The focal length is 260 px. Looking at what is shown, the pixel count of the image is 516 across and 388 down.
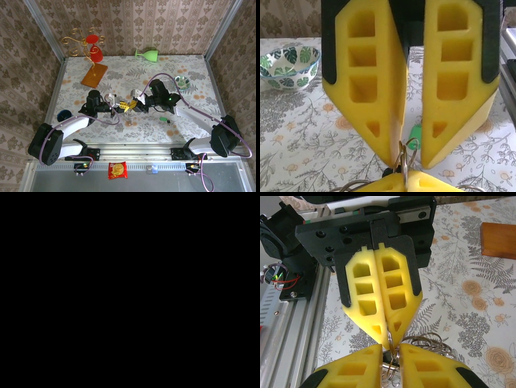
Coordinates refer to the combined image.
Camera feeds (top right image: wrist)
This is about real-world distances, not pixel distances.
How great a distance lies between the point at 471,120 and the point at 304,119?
1.235ft

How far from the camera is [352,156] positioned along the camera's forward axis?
0.349m

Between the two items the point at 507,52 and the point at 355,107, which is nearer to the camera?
the point at 355,107

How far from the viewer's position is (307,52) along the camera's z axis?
0.526 metres

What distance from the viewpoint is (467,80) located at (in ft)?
0.284

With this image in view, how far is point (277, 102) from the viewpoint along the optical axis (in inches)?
18.43

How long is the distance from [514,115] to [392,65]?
35.8cm

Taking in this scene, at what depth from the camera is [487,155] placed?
0.329 metres

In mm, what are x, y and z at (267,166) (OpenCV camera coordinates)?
(-160, 94, 347)

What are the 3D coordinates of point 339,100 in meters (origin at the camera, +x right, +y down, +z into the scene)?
(-0.017, 0.002, 0.094)

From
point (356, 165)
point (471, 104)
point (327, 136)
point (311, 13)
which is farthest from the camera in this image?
point (311, 13)

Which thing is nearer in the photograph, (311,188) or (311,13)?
(311,188)

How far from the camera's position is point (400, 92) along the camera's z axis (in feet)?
0.384

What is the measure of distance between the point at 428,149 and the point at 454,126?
0.040 ft

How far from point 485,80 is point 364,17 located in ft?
0.166

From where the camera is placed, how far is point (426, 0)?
89 mm

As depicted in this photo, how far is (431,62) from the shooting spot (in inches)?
3.42
